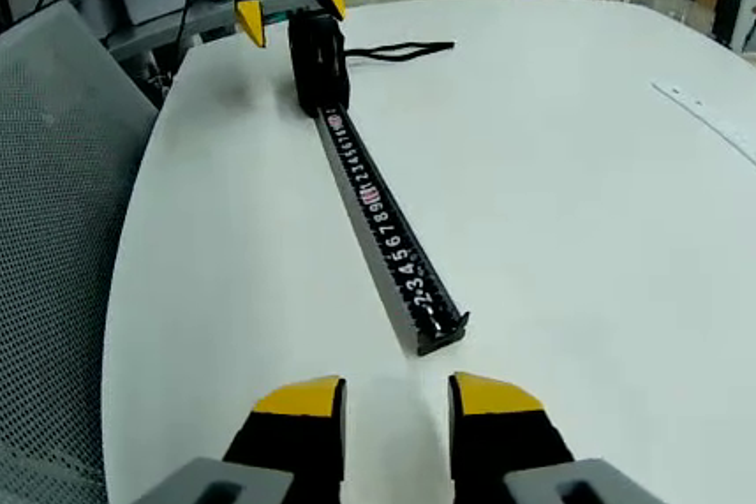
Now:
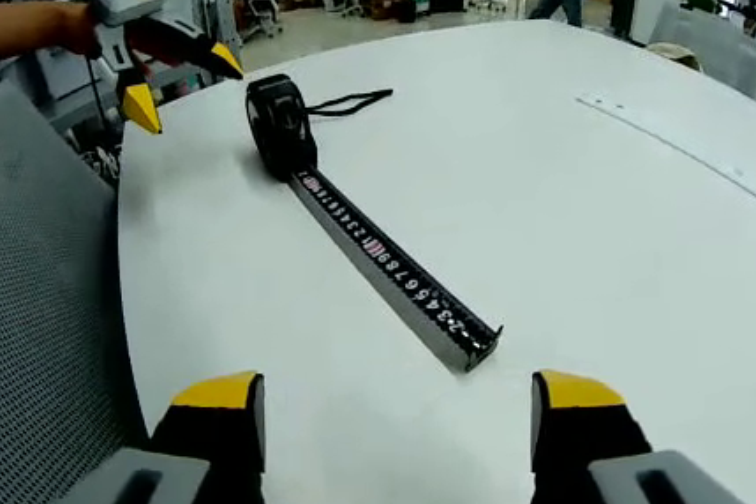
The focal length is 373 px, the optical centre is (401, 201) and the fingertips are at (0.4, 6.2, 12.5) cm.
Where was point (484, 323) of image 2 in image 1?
[452, 303]
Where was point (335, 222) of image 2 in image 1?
[342, 163]
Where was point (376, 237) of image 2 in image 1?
[375, 184]
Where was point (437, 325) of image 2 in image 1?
[401, 293]
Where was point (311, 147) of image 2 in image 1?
[343, 85]
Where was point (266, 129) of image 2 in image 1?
[302, 61]
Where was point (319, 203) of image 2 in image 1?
[334, 142]
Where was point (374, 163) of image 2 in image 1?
[409, 111]
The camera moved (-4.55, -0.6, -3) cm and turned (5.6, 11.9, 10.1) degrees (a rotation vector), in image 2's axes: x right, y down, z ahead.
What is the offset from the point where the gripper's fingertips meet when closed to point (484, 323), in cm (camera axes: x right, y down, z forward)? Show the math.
Same point in image 1: (452, 303)
Lens distortion: small
With the camera's turn undone = (452, 303) rotated by (-5.6, -11.9, -10.1) degrees = (396, 338)
Disparity in x = 396 − 484 = -88 px
Pixels from centre = 396 − 401 = -5 px
Depth = (focal length × move right − pixels from centre × move ahead) / disparity = (373 × (-4.55) − (-5) × (-3)) / (-88) = (-1697.15 − 15) / (-88) = -1712.15 / (-88) = 19.5 cm
Right of the camera ≈ 4.6 cm
Down from the camera ≈ 6.7 cm
Offset = (right, down, depth) − fingertips = (4.6, 6.7, 19.5) − (0.4, 6.2, 12.5) = (4.2, 0.5, 7.0) cm
Would closing now pinch that exact spot? no
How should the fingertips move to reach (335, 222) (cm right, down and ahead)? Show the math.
Same point in image 1: (342, 163)
Lens distortion: small
With the camera's turn undone = (342, 163) rotated by (-5.6, -11.9, -10.1) degrees = (256, 217)
Disparity in x = 256 − 335 = -79 px
Pixels from centre = 256 − 401 = -145 px
Depth = (focal length × move right − pixels from centre × move ahead) / disparity = (373 × (-4.55) − (-145) × (-3)) / (-79) = (-1697.15 − 435) / (-79) = -2132.15 / (-79) = 27.0 cm
Right of the camera = (x − centre x) × depth / focal length = (335 − 401) × 27.0 / 373 = -4.8 cm
Down from the camera = (y − centre y) × depth / focal length = (222 − 201) × 27.0 / 373 = 1.5 cm
Offset = (right, down, depth) − fingertips = (-4.8, 1.5, 27.0) − (0.4, 6.2, 12.5) = (-5.2, -4.7, 14.5) cm
Would closing now pinch that exact spot? no
